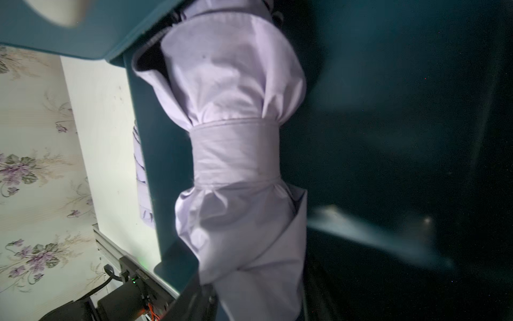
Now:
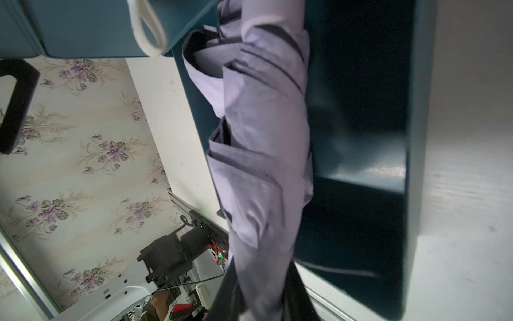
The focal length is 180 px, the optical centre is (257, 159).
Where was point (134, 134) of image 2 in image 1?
[54, 149]
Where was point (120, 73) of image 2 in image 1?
[48, 70]
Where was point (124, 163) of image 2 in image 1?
[26, 188]
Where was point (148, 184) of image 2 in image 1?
[63, 217]
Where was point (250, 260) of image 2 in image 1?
moved
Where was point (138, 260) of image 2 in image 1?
out of view
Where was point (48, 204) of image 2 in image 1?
out of view
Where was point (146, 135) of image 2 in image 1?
[73, 152]
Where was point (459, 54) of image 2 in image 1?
out of view
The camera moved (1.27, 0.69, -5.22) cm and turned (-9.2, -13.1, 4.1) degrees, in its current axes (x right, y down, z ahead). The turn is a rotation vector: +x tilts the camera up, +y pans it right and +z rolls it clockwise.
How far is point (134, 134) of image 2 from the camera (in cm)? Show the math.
Match in image 1: (54, 149)
Lens distortion: small
Without the rotation = (54, 149) rotated by (9.2, 13.1, -4.1) degrees = (126, 135)
Shift in x = 126 - 134 = -8 px, too small to triangulate
Depth by eye ≈ 60.8 cm
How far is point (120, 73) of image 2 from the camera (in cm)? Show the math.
Match in image 1: (48, 70)
Lens distortion: small, but non-square pixels can throw off triangulation
Depth by eye ≈ 56.7 cm
